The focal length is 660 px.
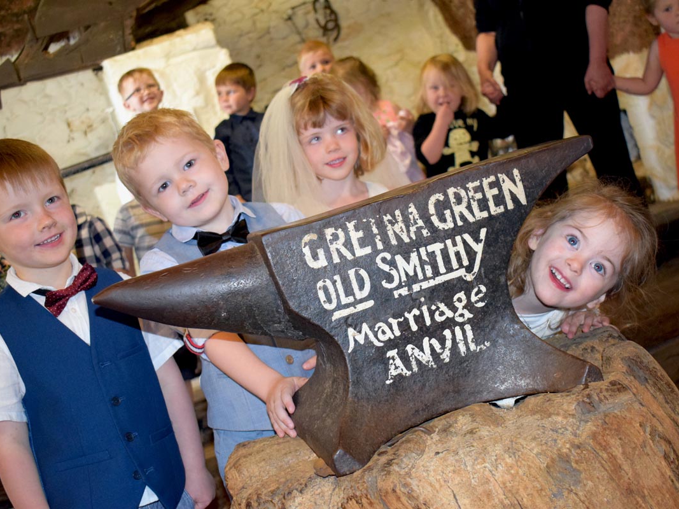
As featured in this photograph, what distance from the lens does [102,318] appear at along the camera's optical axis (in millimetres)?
1685

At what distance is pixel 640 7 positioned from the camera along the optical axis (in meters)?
3.94

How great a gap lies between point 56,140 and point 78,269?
2373mm

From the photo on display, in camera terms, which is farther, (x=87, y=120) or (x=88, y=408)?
(x=87, y=120)

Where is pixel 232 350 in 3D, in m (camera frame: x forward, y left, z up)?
(1.60, 0.26, -0.23)

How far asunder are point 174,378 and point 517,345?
3.06 ft

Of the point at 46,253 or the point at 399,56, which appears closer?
the point at 46,253

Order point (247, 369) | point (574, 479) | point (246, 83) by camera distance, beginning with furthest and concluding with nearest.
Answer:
point (246, 83)
point (247, 369)
point (574, 479)

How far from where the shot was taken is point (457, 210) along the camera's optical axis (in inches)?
52.5

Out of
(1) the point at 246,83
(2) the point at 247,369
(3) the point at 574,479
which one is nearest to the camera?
(3) the point at 574,479

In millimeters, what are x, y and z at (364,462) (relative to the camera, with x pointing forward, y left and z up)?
(1291, -50, -411)

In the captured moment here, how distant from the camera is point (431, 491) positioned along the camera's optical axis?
1.20 m

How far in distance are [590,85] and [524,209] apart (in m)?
2.75

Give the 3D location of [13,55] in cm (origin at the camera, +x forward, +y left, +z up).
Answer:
(373, 185, 113)

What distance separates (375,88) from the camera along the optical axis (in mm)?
3816

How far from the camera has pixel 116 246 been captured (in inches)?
137

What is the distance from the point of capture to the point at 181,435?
1.79m

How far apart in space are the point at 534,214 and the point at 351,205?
68 centimetres

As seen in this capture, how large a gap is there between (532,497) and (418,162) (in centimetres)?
275

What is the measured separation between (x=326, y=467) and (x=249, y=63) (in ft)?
11.1

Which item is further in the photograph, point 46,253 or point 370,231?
point 46,253

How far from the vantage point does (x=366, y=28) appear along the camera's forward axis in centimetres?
436

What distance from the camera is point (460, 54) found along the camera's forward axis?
4455mm
